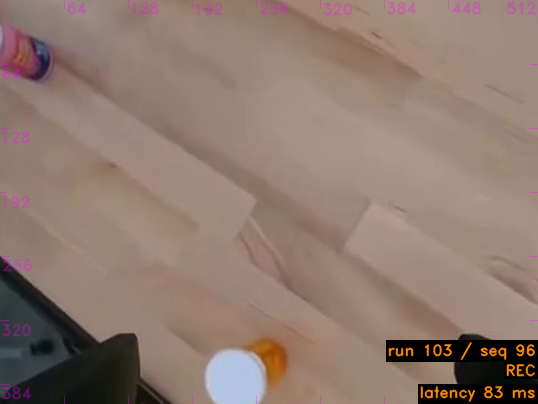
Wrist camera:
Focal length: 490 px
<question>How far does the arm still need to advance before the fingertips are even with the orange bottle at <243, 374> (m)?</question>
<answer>0.195 m.</answer>
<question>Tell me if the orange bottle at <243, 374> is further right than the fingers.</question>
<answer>Nope.</answer>
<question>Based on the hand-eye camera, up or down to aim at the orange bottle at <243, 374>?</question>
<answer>Down.</answer>
